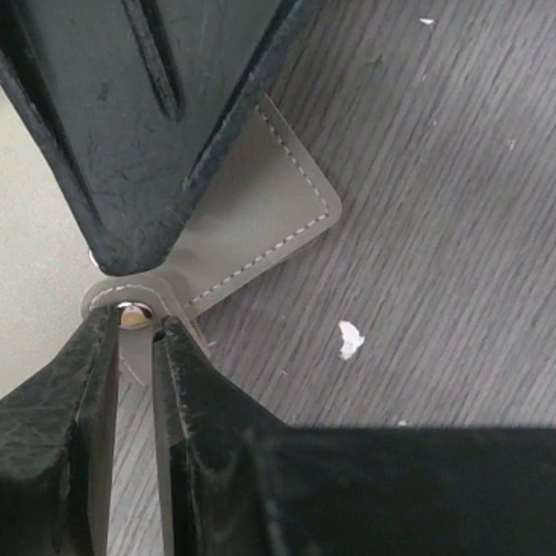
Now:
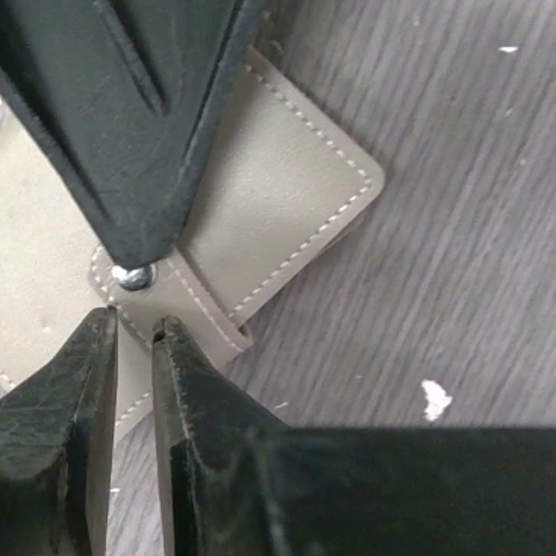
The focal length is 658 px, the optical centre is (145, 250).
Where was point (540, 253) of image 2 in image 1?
[446, 205]
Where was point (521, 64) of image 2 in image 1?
[437, 35]
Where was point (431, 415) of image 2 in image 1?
[345, 354]
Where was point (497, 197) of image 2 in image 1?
[412, 153]
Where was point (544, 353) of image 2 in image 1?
[446, 297]
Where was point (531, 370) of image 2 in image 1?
[434, 312]
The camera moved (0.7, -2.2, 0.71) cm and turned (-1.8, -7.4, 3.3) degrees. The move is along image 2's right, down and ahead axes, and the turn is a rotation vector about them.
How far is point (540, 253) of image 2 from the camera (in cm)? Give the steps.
Match in image 1: (446, 205)
Lens distortion: small
With the camera's turn undone = (446, 205) rotated by (1.8, 7.4, -3.3) degrees = (553, 159)
Parallax in y = 159 - 253 = -94 px
Pixels from centre = 159 - 250 = -91 px
Depth = (focal length × move down - pixels from centre × move ahead) / parallax = (658 × (-2.2) - (-91) × 0.71) / (-94) = (-1447.6 - (-64.61)) / (-94) = -1382.99 / (-94) = 14.7 cm
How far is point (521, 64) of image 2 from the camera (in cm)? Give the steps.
Match in image 1: (437, 35)
Lens distortion: small
With the camera's turn undone = (437, 35) rotated by (1.8, 7.4, -3.3) degrees = (535, -24)
Parallax in y = -24 - 64 = -88 px
Pixels from centre = -24 - 250 = -274 px
Depth = (focal length × move down - pixels from centre × move ahead) / parallax = (658 × (-2.2) - (-274) × 0.71) / (-88) = (-1447.6 - (-194.54)) / (-88) = -1253.06 / (-88) = 14.2 cm
